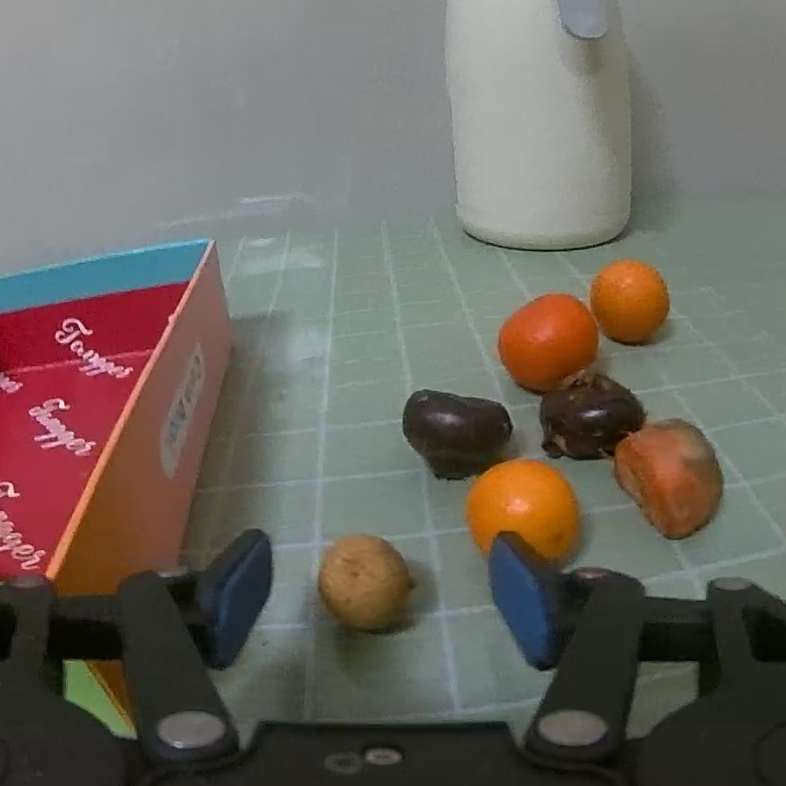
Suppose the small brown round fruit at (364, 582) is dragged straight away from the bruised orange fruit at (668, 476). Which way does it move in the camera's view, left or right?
left
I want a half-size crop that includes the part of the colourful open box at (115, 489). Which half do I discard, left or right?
right
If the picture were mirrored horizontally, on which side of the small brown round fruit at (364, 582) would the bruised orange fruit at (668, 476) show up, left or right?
left
